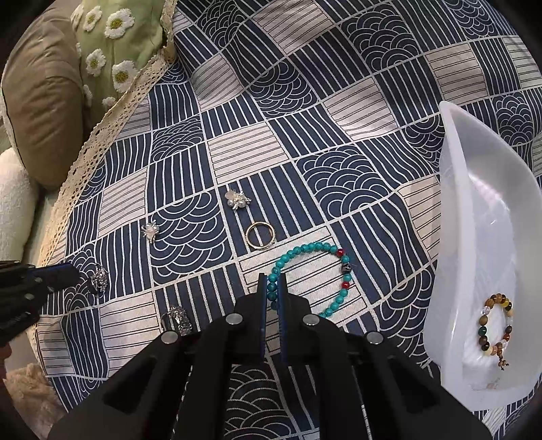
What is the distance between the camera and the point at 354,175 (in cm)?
18.1

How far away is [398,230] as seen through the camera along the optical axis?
152 millimetres

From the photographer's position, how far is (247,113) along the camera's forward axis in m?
0.24

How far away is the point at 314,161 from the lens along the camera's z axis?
7.54 inches

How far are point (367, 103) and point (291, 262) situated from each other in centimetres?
20.6

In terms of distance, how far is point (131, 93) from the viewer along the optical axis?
194mm

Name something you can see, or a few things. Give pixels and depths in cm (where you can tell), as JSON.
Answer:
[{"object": "white plastic tray", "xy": [474, 203]}, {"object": "blue patterned cloth", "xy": [305, 102], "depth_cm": 22.7}, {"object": "brown bead bracelet", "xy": [495, 327]}, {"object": "gold ring", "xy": [260, 234]}, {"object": "pearl brooch", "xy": [237, 200], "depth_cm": 16.9}, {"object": "turquoise bead bracelet", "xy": [313, 278]}]

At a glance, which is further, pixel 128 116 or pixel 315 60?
pixel 128 116

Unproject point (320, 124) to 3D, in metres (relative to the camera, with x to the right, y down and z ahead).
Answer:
(0.059, -0.118, 0.217)

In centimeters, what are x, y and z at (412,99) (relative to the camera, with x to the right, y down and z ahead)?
(16.9, -15.0, 17.1)

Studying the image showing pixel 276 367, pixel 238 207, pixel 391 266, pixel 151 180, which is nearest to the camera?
pixel 276 367

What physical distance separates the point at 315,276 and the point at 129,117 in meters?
0.30

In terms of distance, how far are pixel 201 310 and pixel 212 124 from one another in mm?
215

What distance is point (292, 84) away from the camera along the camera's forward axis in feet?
0.72

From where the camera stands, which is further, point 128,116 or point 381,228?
point 128,116

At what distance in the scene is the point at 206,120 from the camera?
0.790 ft

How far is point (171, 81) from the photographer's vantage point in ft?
0.76

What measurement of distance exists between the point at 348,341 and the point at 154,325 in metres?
0.14
